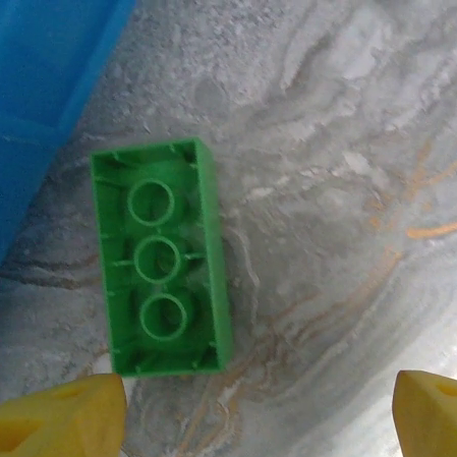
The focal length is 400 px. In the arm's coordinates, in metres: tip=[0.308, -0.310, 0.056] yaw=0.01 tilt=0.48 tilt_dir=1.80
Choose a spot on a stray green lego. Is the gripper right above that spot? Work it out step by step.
Stray green lego: pixel (157, 203)
Spot straight below the gripper: (270, 355)
Offset right in the picture ~ -0.033 m
Offset up in the picture ~ 0.048 m
Picture right, in the arm's axes = (cos(yaw), sin(yaw)) = (cos(0.01), sin(0.01)) = (1.000, 0.010)
Picture up, in the arm's axes = (-sin(yaw), cos(yaw)) = (-0.010, 1.000)
Move = offset right * picture right + offset up * picture up = -0.033 * (1.000, 0.010) + 0.048 * (-0.010, 1.000) = (-0.033, 0.048) m
Target = tip + move = (0.308, -0.310) + (-0.033, 0.048) = (0.275, -0.262) m
Distance to move = sqrt((-0.033)**2 + 0.048**2) = 0.058 m
Lined up (within 0.02 m)? 0.058 >= 0.02, so no
